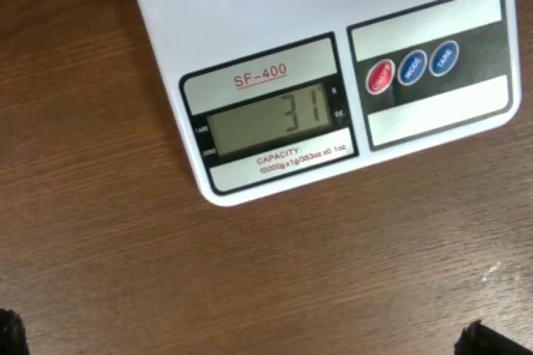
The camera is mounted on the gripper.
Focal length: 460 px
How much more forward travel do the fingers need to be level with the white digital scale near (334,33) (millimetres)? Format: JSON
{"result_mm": 128}
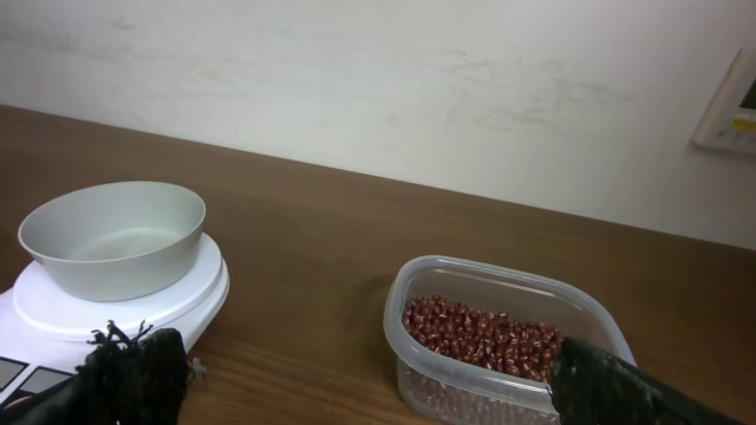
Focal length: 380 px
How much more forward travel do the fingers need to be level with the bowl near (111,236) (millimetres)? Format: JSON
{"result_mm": 221}
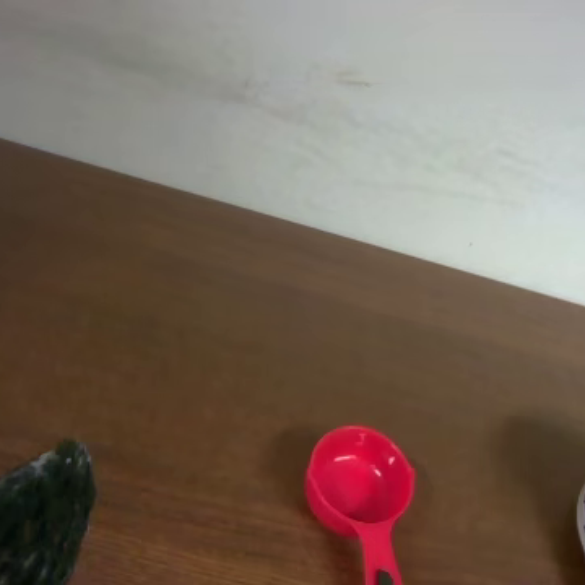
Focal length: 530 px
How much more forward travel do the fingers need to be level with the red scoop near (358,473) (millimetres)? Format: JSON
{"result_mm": 162}
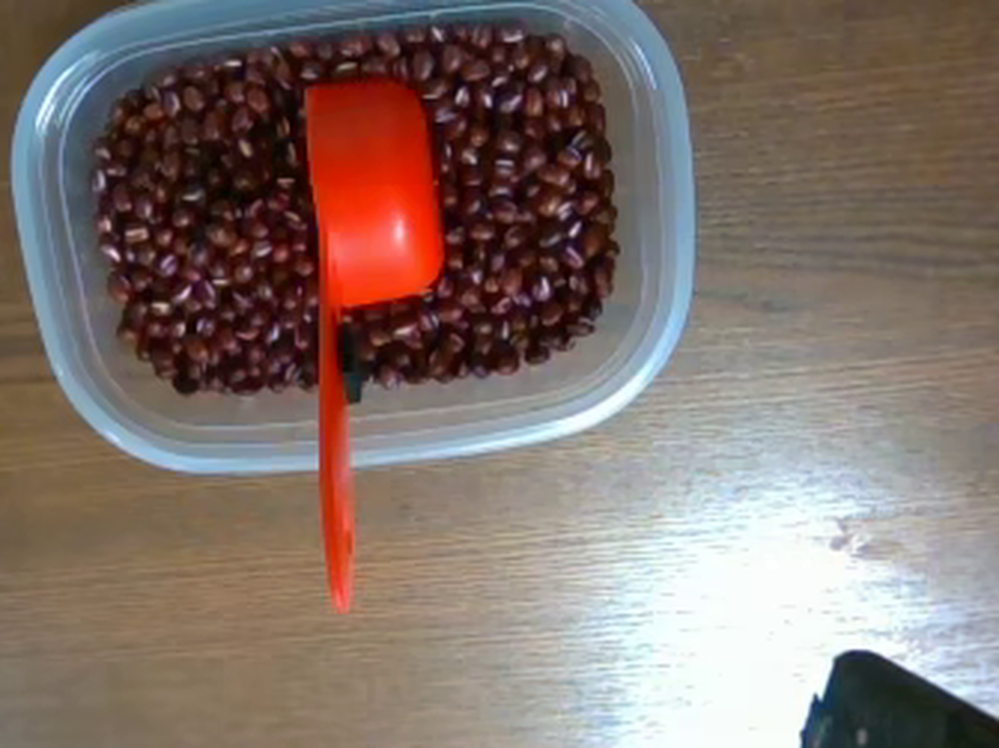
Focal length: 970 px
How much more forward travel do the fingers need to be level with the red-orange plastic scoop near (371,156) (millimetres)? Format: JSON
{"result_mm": 158}
